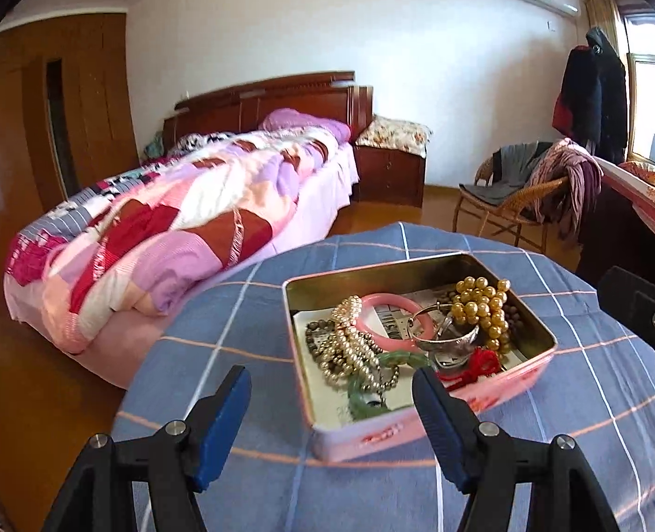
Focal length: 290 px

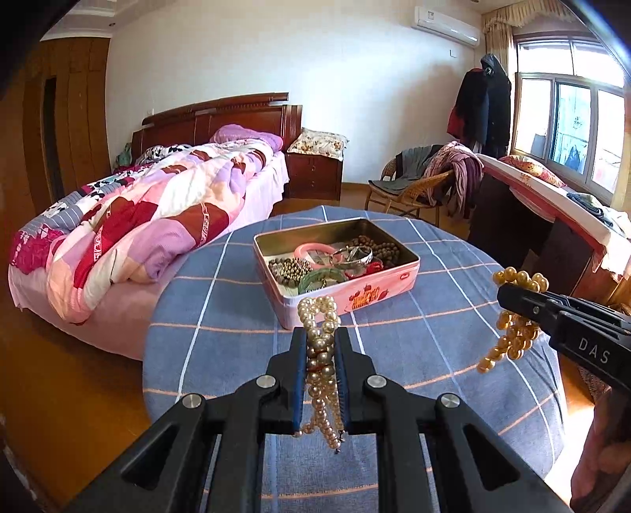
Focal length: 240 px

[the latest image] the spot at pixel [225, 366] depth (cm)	21.6
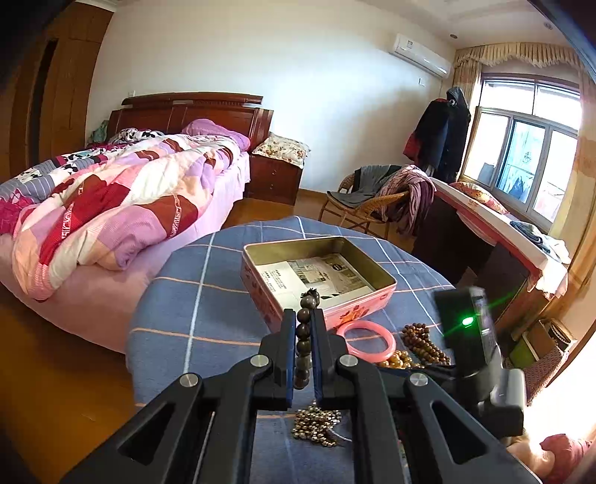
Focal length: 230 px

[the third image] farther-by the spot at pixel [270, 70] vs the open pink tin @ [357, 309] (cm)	155.1
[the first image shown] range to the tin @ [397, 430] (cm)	14.6
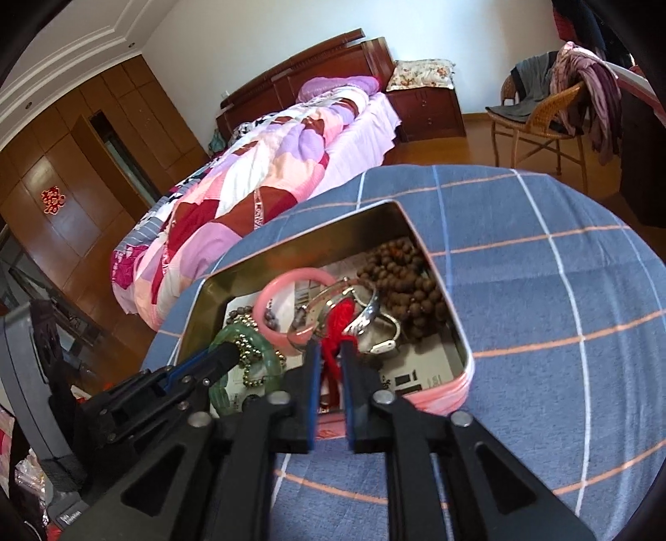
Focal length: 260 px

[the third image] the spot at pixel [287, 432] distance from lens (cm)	16.0
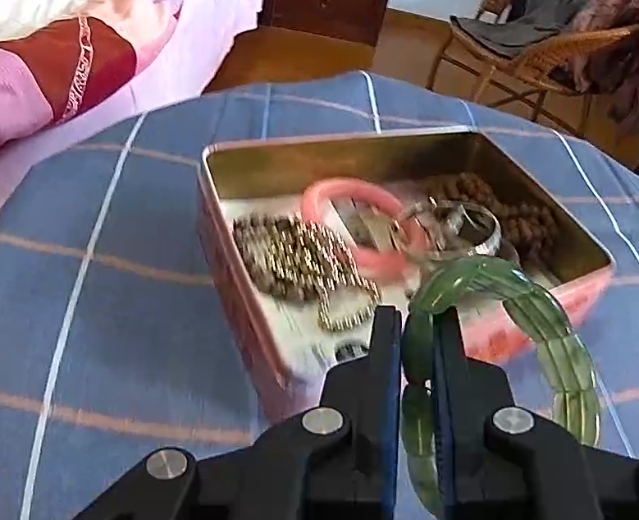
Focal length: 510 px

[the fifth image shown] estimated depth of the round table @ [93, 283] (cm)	23.8
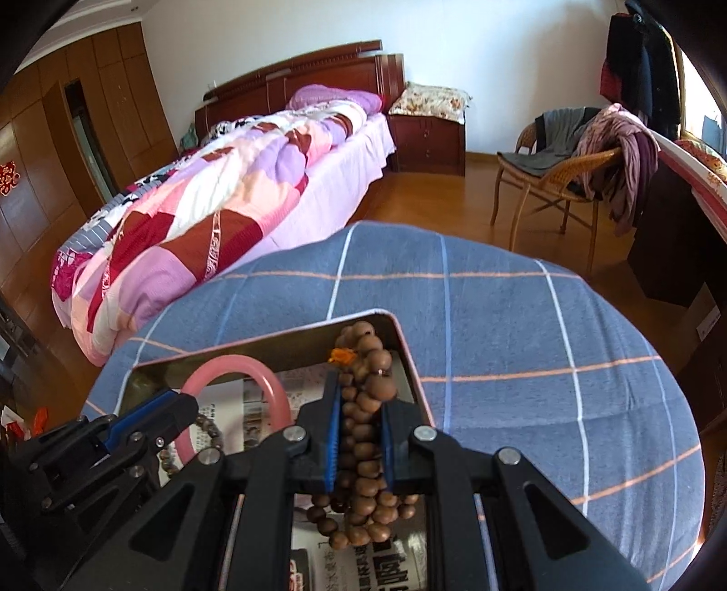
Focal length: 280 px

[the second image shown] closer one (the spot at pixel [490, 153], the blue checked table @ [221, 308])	blue checked table @ [221, 308]
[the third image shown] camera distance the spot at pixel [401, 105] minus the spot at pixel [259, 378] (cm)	203.0
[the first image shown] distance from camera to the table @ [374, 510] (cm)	12.3
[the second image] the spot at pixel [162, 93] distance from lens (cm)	181.1
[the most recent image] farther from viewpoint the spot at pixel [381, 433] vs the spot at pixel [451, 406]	spot at pixel [451, 406]
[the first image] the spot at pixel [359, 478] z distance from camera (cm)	14.4
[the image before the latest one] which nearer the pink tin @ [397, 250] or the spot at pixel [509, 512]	spot at pixel [509, 512]
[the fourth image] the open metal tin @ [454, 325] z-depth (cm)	10.3
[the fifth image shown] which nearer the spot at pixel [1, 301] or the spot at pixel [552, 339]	spot at pixel [552, 339]
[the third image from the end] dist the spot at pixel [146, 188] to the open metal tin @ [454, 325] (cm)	336.3
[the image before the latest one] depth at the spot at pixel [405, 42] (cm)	222.7
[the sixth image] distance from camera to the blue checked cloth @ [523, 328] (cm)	17.4
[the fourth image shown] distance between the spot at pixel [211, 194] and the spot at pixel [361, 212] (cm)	78.4
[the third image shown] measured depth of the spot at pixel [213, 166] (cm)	106.5
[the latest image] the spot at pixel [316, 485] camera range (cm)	6.6
